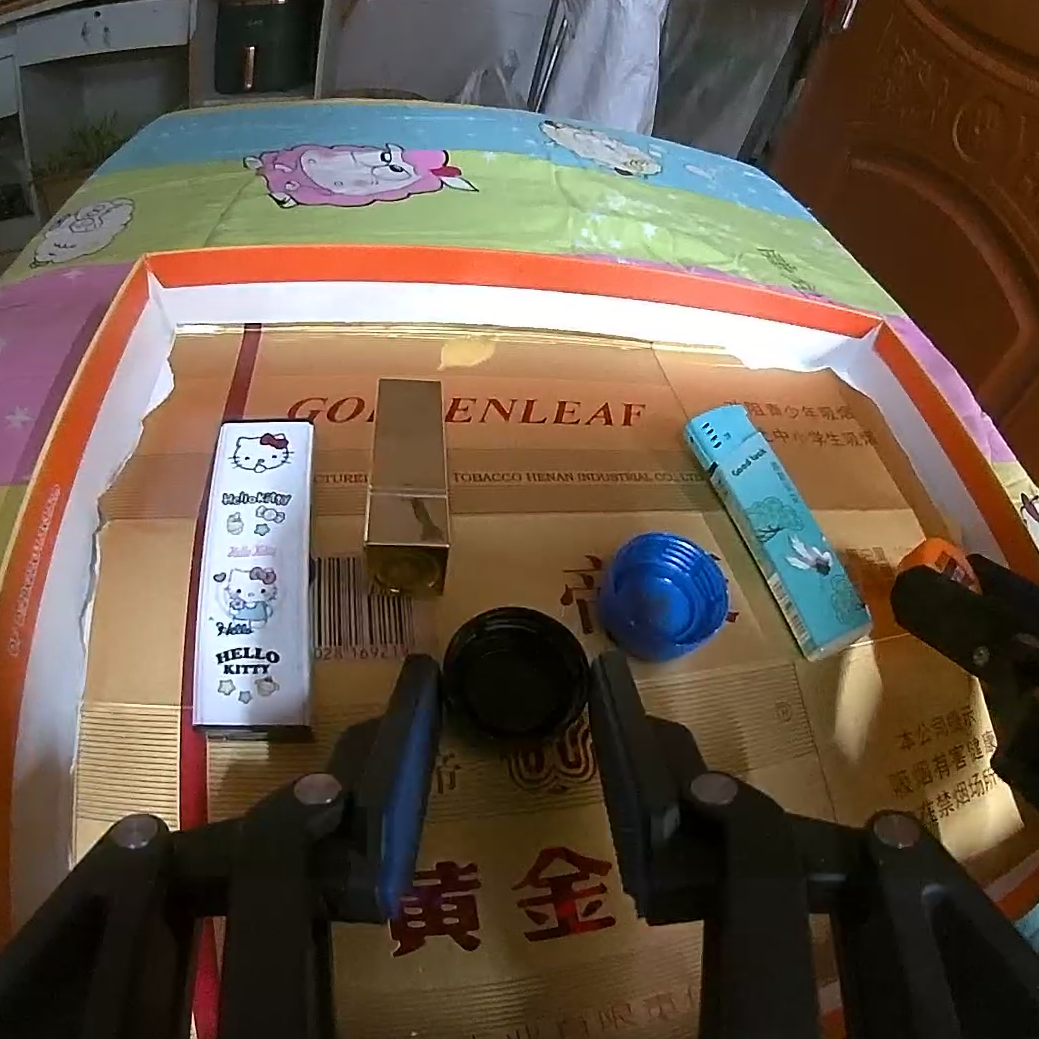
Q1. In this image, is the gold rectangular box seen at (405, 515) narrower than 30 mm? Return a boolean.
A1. True

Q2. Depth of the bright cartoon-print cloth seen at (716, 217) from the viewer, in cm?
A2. Approximately 35.5 cm

